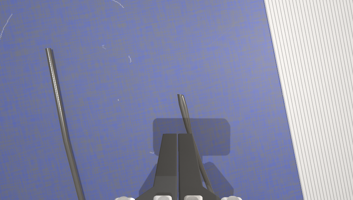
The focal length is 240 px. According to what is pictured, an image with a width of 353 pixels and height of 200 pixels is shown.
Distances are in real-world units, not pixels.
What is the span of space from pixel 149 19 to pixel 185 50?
1.70 inches

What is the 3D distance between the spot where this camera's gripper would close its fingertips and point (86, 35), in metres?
0.14

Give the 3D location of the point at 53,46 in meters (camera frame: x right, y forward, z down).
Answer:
(-0.108, 0.209, -0.047)

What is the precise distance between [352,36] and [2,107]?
1179 millimetres

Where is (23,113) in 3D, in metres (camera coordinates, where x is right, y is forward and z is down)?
(-0.134, 0.208, 0.012)

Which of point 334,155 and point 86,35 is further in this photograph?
point 334,155

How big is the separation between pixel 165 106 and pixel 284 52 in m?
0.86

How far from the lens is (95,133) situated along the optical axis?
0.21 metres

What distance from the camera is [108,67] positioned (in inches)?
8.41

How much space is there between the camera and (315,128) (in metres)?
0.96

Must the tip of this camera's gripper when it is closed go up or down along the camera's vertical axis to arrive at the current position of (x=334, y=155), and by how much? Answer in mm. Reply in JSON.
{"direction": "down", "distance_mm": 200}

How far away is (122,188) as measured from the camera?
0.22 meters

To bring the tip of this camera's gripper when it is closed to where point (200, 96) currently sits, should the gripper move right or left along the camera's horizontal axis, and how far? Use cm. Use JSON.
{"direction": "right", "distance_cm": 2.2}

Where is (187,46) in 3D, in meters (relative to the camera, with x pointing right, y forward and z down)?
(0.011, 0.220, -0.049)

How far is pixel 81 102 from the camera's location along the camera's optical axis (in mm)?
212

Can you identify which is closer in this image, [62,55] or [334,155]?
[62,55]

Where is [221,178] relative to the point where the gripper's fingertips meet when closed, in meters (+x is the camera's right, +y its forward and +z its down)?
(0.042, 0.089, 0.050)

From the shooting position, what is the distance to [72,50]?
0.21 metres

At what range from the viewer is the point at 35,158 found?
21.0 centimetres

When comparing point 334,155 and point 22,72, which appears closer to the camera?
point 22,72

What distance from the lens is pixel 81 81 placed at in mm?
212

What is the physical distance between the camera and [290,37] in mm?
938

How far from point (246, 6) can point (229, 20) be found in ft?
0.07

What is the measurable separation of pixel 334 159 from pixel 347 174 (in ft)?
0.29

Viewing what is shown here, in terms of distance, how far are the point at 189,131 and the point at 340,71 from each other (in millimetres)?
1002
